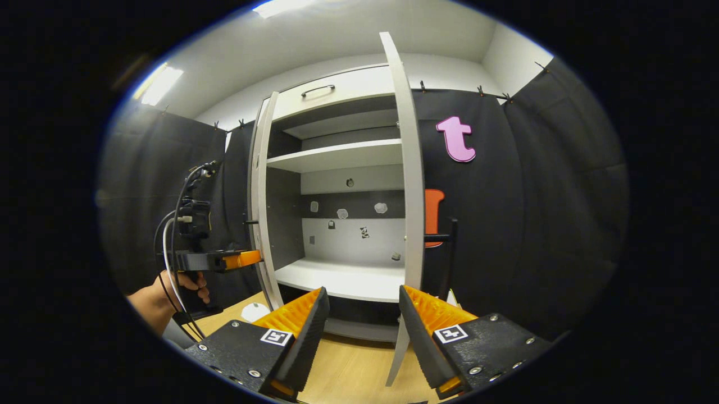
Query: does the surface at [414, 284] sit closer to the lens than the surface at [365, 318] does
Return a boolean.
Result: True
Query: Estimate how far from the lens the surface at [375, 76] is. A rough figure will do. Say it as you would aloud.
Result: Sixteen inches
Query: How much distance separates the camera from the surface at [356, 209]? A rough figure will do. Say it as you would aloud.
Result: Thirty inches
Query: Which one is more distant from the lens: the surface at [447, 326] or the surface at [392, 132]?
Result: The surface at [392, 132]
